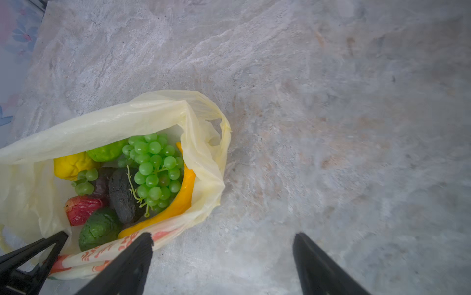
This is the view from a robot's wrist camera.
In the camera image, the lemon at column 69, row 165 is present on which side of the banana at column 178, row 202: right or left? left
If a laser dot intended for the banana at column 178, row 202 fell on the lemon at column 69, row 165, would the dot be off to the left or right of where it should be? left
